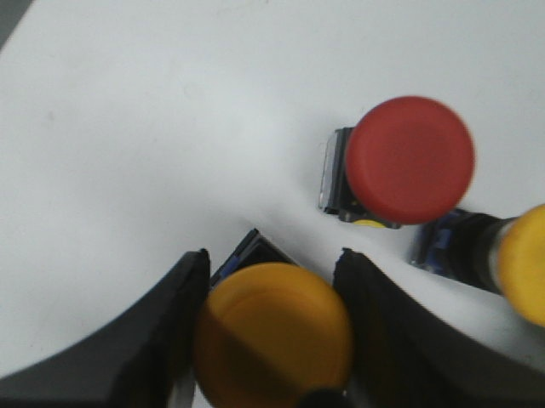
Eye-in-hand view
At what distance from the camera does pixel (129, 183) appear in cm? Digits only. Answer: 19.2
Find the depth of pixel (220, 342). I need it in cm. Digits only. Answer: 10.5
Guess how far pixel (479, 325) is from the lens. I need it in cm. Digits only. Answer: 19.7
